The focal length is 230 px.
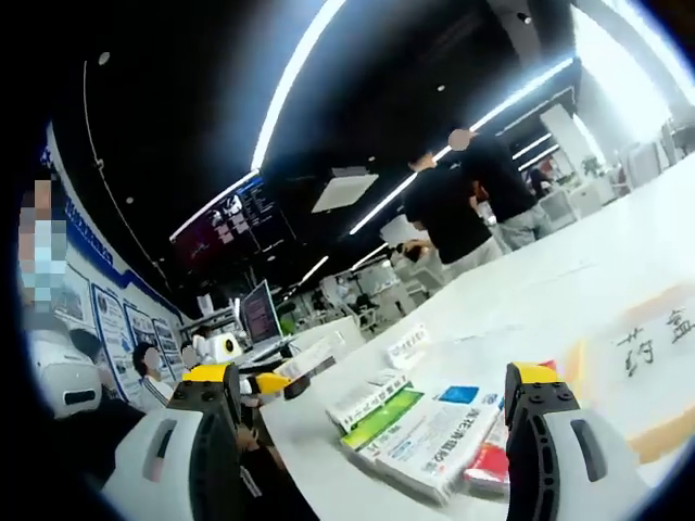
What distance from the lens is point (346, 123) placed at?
2.520m

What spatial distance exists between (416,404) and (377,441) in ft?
0.226

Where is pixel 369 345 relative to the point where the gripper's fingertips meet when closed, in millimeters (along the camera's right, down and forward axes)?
(-4, 233, 652)

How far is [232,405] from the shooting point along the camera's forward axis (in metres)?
0.067

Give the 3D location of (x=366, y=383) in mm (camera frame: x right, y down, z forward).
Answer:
(-2, 182, 318)

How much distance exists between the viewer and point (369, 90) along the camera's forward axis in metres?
2.134

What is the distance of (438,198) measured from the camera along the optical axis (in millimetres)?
1484

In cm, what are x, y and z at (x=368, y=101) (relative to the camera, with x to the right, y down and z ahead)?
(1.2, -197.8, 229.8)

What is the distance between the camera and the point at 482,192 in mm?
1518

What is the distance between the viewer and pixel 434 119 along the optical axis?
10.094 ft

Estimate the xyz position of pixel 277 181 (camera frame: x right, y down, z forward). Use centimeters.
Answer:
(-127.5, -116.5, 294.0)

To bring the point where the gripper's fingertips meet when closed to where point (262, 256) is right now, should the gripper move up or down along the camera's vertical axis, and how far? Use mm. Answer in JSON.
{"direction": "up", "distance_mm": 88}

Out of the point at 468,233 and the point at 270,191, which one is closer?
the point at 270,191

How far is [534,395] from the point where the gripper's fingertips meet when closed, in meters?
0.087

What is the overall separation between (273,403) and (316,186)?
3.424 meters

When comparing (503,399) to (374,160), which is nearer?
(503,399)

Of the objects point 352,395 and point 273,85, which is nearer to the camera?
point 352,395

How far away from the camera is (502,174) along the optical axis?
133.7 centimetres

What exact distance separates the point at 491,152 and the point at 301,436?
180.4 centimetres

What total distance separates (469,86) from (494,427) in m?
3.950

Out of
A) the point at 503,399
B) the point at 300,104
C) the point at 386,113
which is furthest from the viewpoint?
the point at 386,113

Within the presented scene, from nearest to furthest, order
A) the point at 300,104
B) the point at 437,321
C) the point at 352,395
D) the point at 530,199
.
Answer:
1. the point at 352,395
2. the point at 437,321
3. the point at 530,199
4. the point at 300,104

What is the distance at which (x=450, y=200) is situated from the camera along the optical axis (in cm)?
145.7

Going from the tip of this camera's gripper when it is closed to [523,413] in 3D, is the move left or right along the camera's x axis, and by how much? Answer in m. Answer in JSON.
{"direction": "right", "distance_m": 0.040}

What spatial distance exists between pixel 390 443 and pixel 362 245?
5.202 m

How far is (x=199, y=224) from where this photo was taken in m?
0.822

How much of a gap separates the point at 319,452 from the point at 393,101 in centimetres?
326.6
